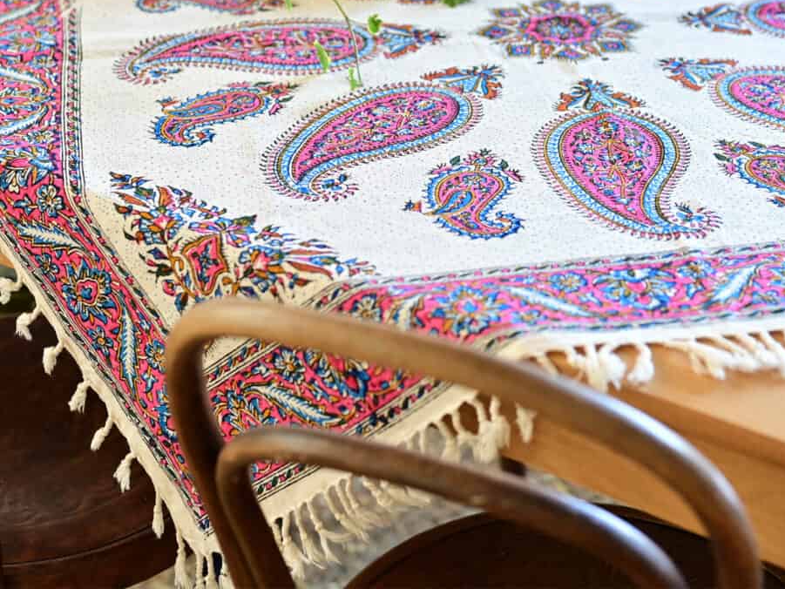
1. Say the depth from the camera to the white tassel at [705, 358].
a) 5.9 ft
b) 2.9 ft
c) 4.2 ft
c
